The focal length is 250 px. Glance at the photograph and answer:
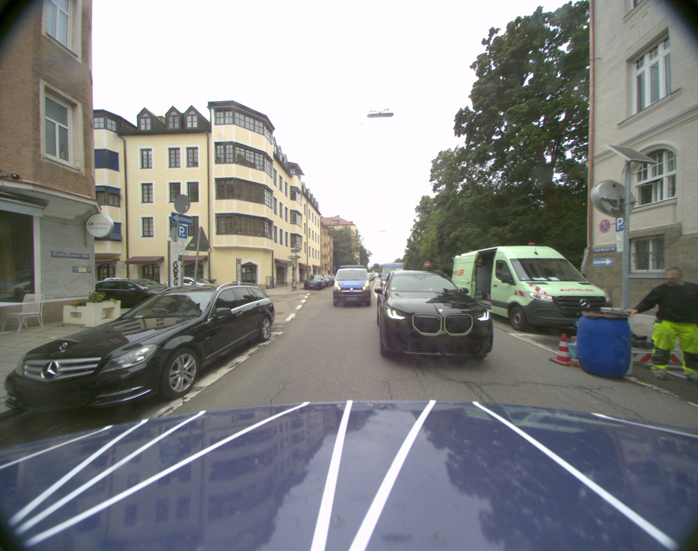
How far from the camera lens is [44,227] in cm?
710

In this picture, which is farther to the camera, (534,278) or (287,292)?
(287,292)

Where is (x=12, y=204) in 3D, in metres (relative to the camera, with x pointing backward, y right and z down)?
(-6.41, -8.84, -1.93)

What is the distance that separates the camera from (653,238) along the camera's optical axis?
8583 millimetres

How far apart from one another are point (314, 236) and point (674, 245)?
44.2m

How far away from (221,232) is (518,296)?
75.1 ft

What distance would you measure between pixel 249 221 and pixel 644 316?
24.5 m

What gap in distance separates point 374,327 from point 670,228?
33.9 feet

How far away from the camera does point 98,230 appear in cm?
804

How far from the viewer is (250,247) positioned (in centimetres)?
2275

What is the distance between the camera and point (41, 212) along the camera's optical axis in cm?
683

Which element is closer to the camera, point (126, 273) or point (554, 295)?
point (554, 295)

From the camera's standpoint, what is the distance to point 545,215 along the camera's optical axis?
21.2m

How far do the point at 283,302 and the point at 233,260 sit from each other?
10.4 m

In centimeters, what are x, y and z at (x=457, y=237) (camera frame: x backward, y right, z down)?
(-2294, 1005, -376)

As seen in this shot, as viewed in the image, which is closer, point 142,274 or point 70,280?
point 70,280

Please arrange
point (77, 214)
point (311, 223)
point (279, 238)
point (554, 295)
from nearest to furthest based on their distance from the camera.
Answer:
point (554, 295)
point (77, 214)
point (279, 238)
point (311, 223)

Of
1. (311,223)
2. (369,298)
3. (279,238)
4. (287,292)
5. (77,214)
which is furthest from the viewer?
(311,223)

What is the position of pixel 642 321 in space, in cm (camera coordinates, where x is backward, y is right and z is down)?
(-372, 444, 66)

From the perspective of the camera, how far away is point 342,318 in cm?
955

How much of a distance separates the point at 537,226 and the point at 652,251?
11724 millimetres

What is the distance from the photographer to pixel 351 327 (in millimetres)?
7926

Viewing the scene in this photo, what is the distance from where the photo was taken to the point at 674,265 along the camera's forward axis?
7.99m
